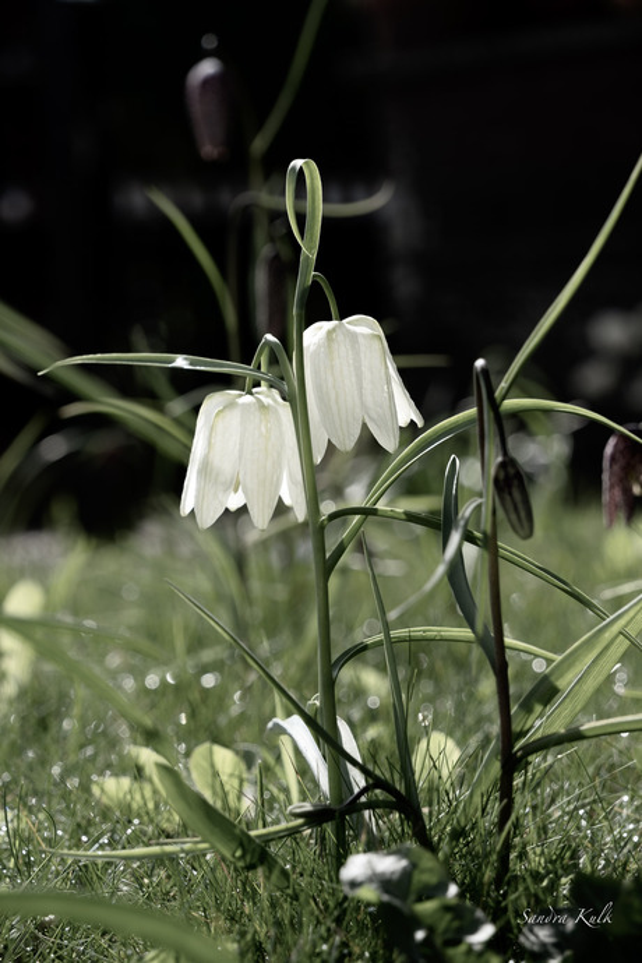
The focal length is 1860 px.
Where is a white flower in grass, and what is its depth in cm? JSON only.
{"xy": [353, 385], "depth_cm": 53.7}
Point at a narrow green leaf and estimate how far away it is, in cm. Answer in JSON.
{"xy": [394, 692], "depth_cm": 54.6}
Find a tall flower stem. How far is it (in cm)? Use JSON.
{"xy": [309, 462], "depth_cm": 53.8}
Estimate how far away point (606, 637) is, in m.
0.53
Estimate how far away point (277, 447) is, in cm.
54.3
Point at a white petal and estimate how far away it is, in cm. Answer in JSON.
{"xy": [260, 457], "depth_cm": 54.1}
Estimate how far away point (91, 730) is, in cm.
76.4
